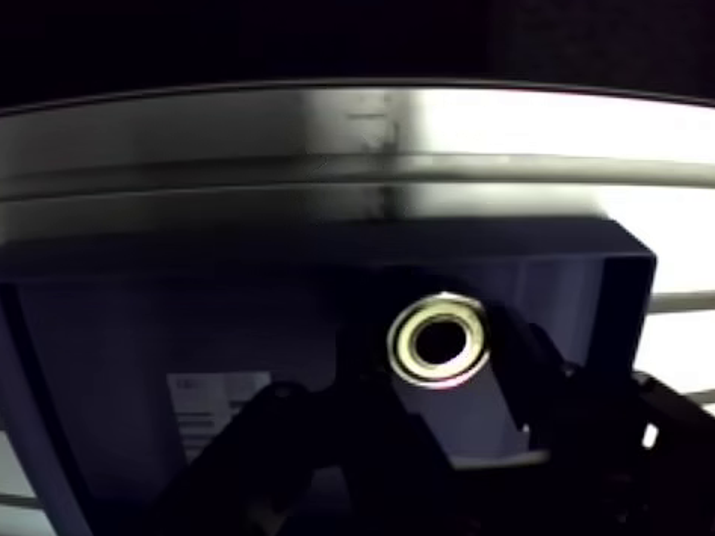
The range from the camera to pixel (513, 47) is 6.2 in.
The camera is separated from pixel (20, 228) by 6.7 in.
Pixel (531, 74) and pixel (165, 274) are 4.7 in apart.
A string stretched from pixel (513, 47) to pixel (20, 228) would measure 6.5 in.
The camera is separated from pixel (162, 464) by 8.1 in.
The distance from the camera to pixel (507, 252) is 6.1 in.
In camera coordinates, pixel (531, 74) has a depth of 6.3 in.
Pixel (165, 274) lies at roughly 6.0 in from the camera.
